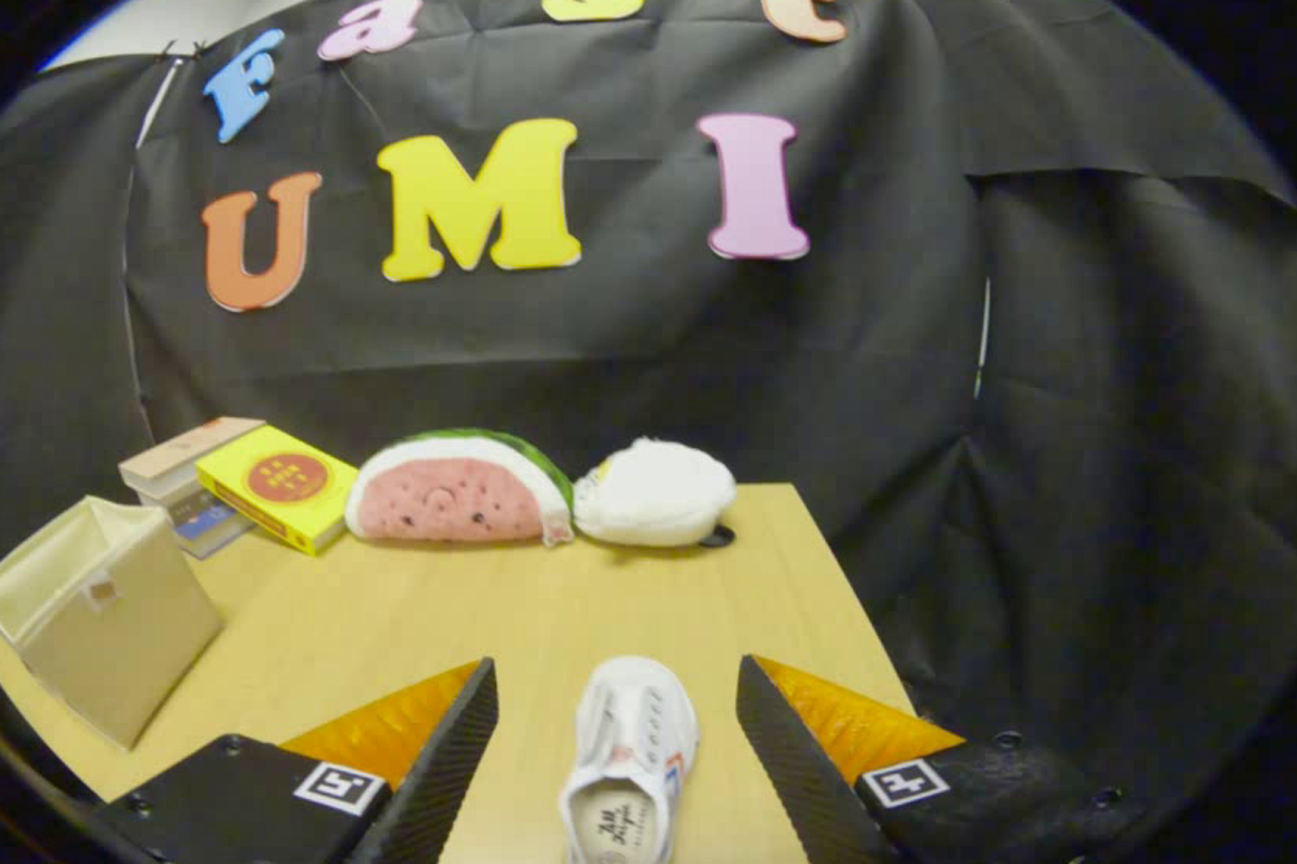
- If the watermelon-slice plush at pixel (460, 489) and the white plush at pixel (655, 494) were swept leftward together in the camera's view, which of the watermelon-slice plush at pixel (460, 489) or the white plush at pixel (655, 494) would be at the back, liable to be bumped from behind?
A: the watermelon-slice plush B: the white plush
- B
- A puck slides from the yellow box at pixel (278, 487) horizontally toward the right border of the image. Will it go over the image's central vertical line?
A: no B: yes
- B
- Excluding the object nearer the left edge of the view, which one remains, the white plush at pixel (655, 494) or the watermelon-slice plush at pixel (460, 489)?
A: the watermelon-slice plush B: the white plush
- B
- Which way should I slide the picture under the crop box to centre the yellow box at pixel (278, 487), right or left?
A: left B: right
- B
